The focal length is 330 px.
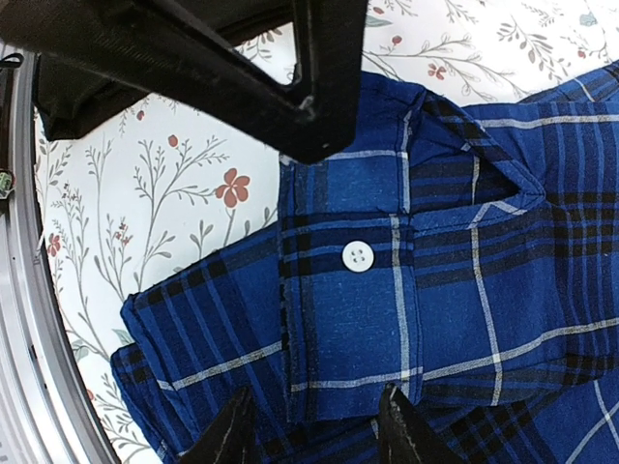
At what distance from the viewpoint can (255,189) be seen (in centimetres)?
16.1

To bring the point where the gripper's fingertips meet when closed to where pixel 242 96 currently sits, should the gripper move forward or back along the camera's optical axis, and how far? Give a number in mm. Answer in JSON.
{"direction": "back", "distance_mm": 32}

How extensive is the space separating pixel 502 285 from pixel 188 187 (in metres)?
0.160

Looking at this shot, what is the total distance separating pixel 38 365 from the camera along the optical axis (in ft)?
0.491

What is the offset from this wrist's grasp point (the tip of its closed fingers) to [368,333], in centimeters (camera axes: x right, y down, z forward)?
(2.0, -1.3, 2.7)

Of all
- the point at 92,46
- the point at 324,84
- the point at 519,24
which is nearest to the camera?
the point at 92,46

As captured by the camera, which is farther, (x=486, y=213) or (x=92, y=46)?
(x=486, y=213)

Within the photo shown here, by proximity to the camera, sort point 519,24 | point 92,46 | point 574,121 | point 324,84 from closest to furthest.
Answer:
point 92,46 → point 324,84 → point 574,121 → point 519,24

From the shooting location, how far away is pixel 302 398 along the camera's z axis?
11.5 cm

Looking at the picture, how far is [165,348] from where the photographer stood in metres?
0.126

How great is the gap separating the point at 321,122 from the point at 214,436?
0.078 meters

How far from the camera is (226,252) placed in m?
0.138

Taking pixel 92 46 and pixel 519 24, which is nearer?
pixel 92 46

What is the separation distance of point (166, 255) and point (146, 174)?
5.0 cm

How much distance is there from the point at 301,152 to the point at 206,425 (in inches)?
4.38

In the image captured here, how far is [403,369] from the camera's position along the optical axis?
117 millimetres

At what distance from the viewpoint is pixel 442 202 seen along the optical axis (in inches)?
5.40

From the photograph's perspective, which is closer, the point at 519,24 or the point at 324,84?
the point at 324,84

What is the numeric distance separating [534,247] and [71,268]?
9.84 inches

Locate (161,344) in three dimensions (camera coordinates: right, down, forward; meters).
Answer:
(-0.064, 0.049, 0.126)

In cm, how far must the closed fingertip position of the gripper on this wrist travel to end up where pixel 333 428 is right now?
3.5

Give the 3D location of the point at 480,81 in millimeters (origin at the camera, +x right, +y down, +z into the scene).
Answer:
(100, -88, 164)

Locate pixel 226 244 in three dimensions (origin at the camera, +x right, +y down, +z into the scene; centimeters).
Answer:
(-4.1, 0.7, 15.6)

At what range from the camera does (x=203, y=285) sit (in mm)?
133

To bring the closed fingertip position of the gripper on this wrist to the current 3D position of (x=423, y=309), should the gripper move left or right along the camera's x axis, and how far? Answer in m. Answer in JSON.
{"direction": "right", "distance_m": 0.044}

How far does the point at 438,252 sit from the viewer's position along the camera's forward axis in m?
0.132

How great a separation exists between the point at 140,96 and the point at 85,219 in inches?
3.39
